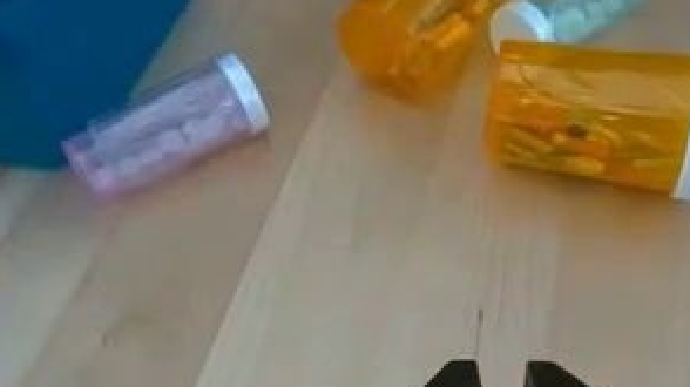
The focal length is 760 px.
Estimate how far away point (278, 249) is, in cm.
23.8
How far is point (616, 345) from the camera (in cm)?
21.8
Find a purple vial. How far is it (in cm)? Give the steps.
Position in the image: (170, 123)
Edge pixels: (78, 175), (256, 86)
Apparent span = √((256 − 78)² + (175 − 86)²) = 199 px
True span ≈ 6.3 cm
Depth = focal length × true span ÷ apparent span = 760 × 6.3 ÷ 199 = 24.1 cm
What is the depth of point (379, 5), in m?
0.260
